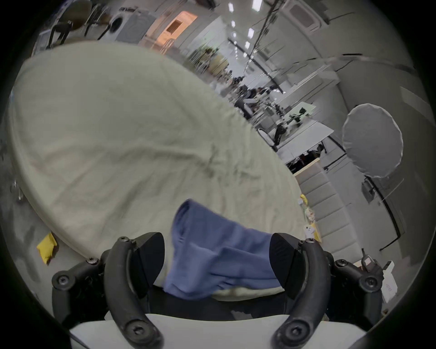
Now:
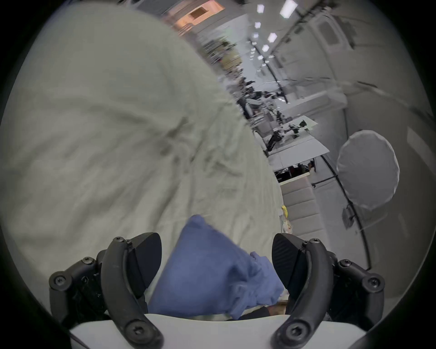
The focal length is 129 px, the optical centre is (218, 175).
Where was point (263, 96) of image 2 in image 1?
[258, 93]
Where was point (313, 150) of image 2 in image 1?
[319, 133]
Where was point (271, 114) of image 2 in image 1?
[270, 108]
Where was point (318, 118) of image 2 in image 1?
[316, 100]
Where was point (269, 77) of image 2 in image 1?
[258, 72]
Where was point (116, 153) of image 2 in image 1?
[185, 184]
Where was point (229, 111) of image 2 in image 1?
[235, 122]
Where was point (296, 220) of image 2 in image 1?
[316, 204]
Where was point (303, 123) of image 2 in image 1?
[302, 109]
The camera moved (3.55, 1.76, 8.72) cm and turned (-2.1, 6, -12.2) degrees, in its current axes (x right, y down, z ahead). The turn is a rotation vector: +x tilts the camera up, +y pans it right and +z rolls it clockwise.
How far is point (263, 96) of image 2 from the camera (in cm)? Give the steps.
Match in image 1: (258, 93)
Lens distortion: too large to triangulate
Estimated depth ≈ 352.9 cm
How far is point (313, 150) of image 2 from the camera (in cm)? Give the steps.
Match in image 1: (319, 133)
Lens distortion: too large to triangulate
Estimated depth ≈ 255.9 cm
